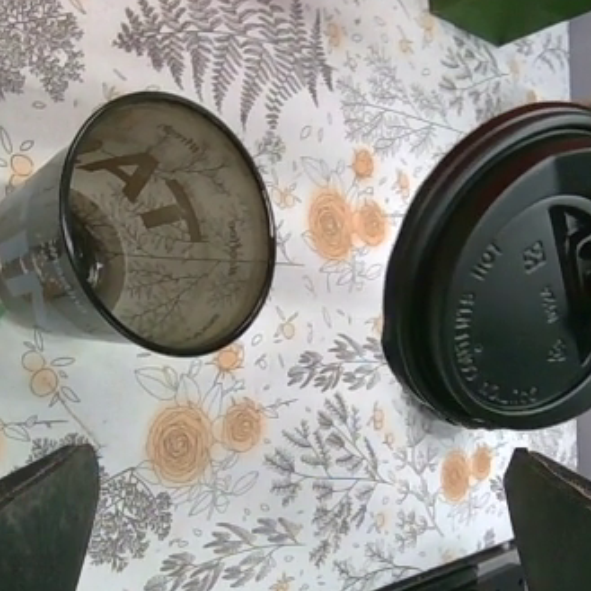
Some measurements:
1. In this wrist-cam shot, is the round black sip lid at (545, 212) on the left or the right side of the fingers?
right
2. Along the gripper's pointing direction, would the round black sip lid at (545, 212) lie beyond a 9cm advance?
no
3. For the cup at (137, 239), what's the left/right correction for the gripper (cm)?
8 to the left
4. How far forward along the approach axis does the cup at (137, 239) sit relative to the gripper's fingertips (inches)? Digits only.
7
